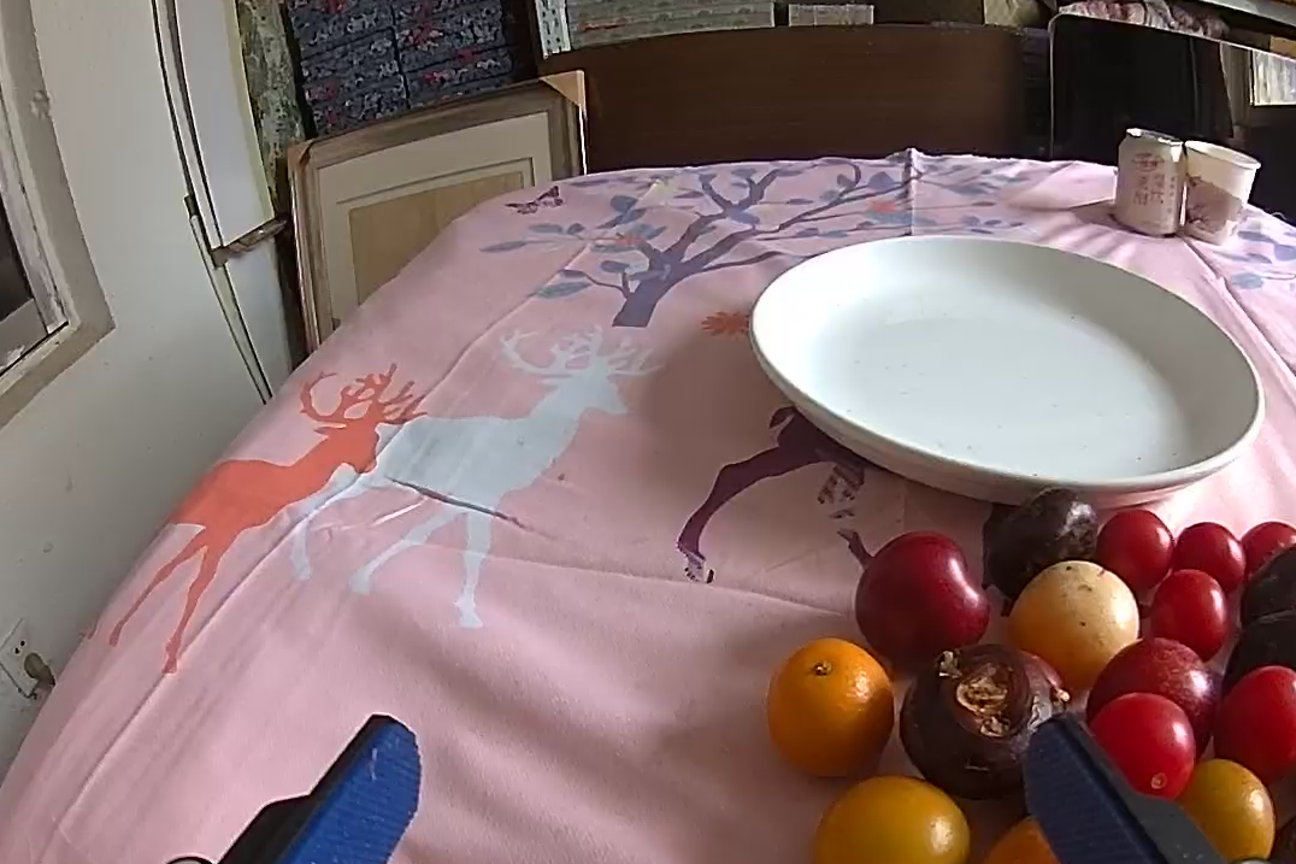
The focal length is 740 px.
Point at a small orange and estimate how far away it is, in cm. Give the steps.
Position in the image: (828, 705)
Endpoints: (829, 639), (829, 776)
Apparent size = 776 - 639 = 137 px
Real size ≈ 3.7 cm
Distance from the camera = focal length · real size / apparent size = 740 · 3.7 / 137 = 20.0 cm
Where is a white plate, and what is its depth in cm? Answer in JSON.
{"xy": [988, 368], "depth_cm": 36.0}
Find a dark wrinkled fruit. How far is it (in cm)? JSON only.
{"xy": [975, 705], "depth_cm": 16.7}
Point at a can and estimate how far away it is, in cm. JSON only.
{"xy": [1149, 156], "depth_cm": 51.1}
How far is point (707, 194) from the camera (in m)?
0.672
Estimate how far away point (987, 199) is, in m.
0.620
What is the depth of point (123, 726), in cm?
20.3
